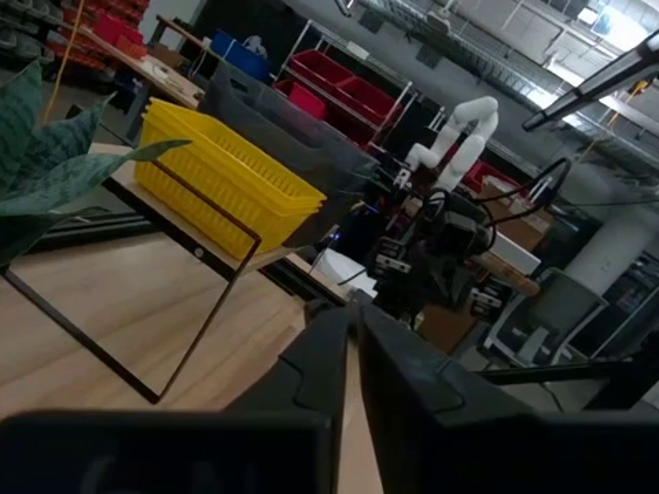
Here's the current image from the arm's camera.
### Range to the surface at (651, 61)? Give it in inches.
About 93 in

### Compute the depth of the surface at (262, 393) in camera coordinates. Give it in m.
About 0.06 m

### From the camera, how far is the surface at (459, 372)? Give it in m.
About 0.07 m

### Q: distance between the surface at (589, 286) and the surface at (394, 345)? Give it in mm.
About 4749 mm

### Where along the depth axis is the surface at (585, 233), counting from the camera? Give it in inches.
About 168 in

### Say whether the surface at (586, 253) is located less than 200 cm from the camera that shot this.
Nope

